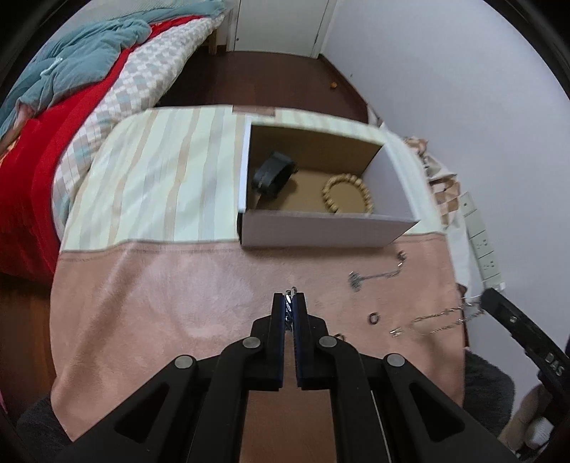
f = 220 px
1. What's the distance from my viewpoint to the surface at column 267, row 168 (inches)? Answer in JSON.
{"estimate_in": 8.4}
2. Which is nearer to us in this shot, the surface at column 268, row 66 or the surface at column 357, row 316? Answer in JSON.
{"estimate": "surface at column 357, row 316"}
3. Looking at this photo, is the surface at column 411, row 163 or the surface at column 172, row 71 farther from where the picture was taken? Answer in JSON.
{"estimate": "surface at column 172, row 71"}
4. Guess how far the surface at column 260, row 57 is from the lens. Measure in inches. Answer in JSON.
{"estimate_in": 58.1}
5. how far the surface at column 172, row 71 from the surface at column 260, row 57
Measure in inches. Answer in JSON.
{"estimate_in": 62.6}
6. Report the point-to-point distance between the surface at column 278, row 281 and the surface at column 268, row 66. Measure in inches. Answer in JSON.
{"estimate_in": 75.4}
